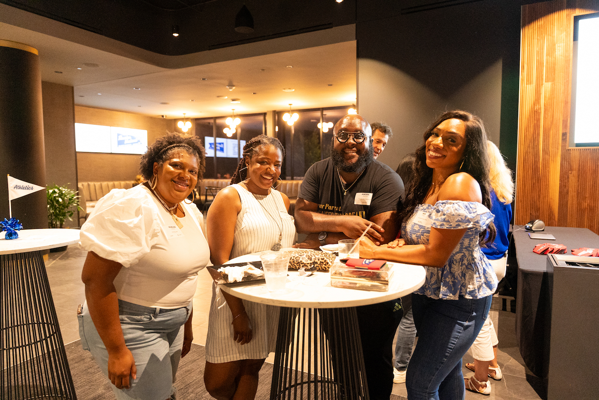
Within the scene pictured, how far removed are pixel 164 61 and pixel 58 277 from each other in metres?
4.28

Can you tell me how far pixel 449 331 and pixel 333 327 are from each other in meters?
0.48

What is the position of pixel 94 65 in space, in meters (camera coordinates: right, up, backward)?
(-3.92, 2.58, -6.77)

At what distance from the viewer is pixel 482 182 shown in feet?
5.16

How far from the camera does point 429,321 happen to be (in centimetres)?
155

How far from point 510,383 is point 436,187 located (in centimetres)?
178

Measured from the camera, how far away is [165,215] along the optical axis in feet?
4.83

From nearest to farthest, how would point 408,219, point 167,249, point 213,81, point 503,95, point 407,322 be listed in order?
point 167,249 < point 408,219 < point 407,322 < point 503,95 < point 213,81

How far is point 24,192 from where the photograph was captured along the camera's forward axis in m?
2.75

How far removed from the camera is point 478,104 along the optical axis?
424 centimetres

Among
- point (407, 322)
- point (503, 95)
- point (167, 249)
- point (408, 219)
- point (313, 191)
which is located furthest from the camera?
point (503, 95)

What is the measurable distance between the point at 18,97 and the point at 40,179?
1297 millimetres

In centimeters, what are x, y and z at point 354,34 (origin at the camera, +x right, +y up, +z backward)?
(81, 246, -528)

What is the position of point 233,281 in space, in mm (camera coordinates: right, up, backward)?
(-232, -288, -1250)

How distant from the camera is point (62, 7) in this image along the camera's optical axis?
207 inches

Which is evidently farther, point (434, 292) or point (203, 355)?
point (203, 355)

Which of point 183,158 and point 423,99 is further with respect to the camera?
point 423,99

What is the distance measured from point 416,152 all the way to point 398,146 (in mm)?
2905

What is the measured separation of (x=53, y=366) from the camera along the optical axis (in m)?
2.65

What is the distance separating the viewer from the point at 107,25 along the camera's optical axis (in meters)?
5.85

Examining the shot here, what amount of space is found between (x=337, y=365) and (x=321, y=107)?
10.9 meters

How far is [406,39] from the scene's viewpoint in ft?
14.8

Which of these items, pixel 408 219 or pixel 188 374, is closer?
pixel 408 219
